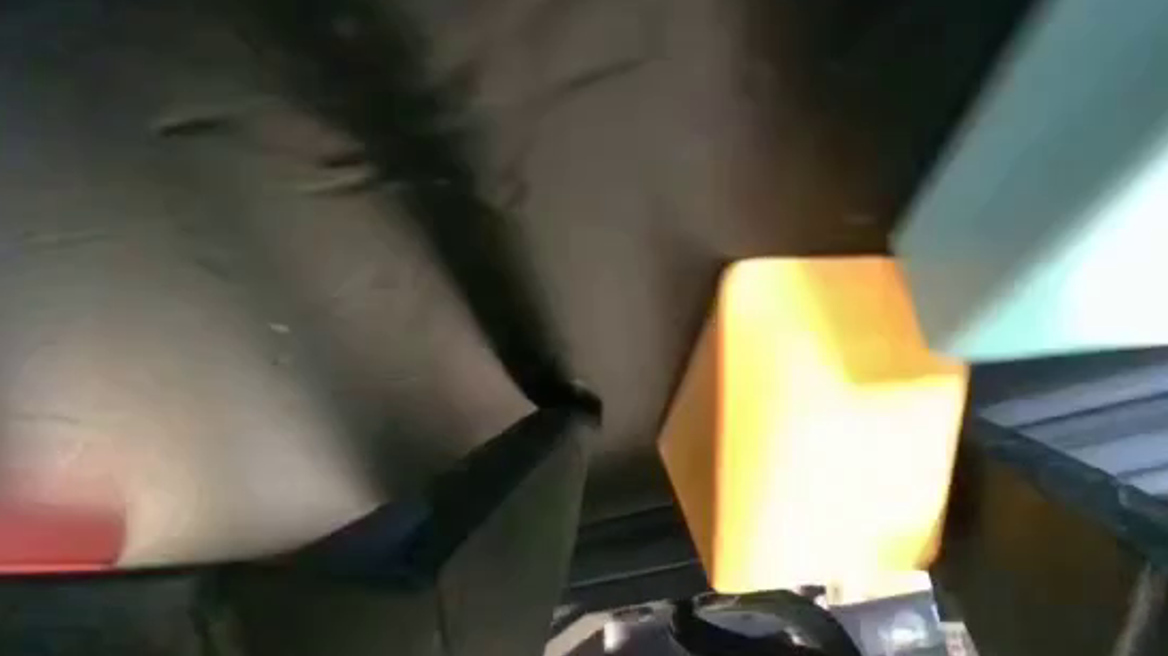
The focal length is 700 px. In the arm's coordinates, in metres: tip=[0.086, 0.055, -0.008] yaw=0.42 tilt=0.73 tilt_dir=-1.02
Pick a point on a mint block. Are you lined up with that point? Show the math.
Mint block: at (1143, 178)
Where the gripper would land if it went straight down: (750, 401)
Error right in the image ~ 0.019 m
Error up in the image ~ 0.069 m
Image right, in the arm's axes = (cos(yaw), sin(yaw)) = (cos(0.42), sin(0.42)) = (0.913, 0.408)
Image up, in the arm's axes = (-sin(yaw), cos(yaw)) = (-0.408, 0.913)
Move = error right * image right + error up * image up = 0.019 * (0.913, 0.408) + 0.069 * (-0.408, 0.913) = (-0.011, 0.071) m
Target = tip + move = (0.086, 0.055) + (-0.011, 0.071) = (0.075, 0.126) m
Distance to move = sqrt((-0.011)**2 + 0.071**2) = 0.072 m
Lined up (within 0.02 m)? 0.072 >= 0.02, so no
